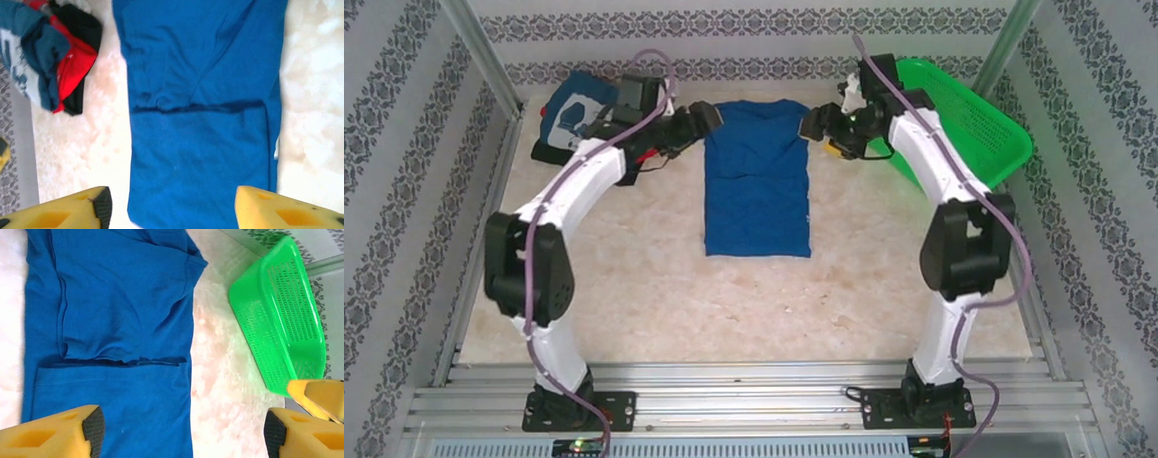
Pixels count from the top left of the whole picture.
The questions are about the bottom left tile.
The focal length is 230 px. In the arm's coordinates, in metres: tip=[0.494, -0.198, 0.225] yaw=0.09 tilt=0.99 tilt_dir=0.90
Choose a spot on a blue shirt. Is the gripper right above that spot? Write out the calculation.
Blue shirt: at (117, 309)
Where the gripper would land: (41, 394)
Error right in the picture ≈ 0.073 m
Error up in the picture ≈ 0.102 m
Picture right, in the arm's axes = (cos(yaw), sin(yaw)) = (cos(0.09), sin(0.09)) = (0.996, 0.090)
Picture up, in the arm's axes = (-sin(yaw), cos(yaw)) = (-0.090, 0.996)
Move = error right * picture right + error up * picture up = 0.073 * (0.996, 0.090) + 0.102 * (-0.090, 0.996) = (0.064, 0.108) m
Target = tip + move = (0.494, -0.198) + (0.064, 0.108) = (0.558, -0.090) m
Length of the move = sqrt(0.064^2 + 0.108^2) = 0.126 m
Lined up (within 0.02 m)? 0.126 >= 0.02, so no
